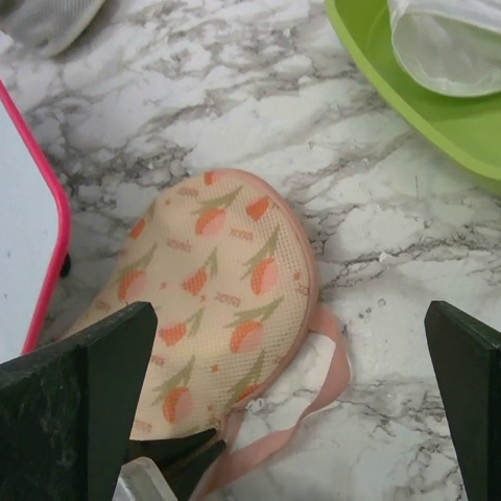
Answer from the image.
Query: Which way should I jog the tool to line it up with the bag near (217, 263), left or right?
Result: left
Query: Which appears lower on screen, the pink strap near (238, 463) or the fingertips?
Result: the pink strap near (238, 463)
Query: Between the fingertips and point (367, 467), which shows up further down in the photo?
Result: point (367, 467)
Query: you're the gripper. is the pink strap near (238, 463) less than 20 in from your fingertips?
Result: yep
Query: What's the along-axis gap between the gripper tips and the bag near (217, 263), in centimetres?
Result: around 14.4 cm
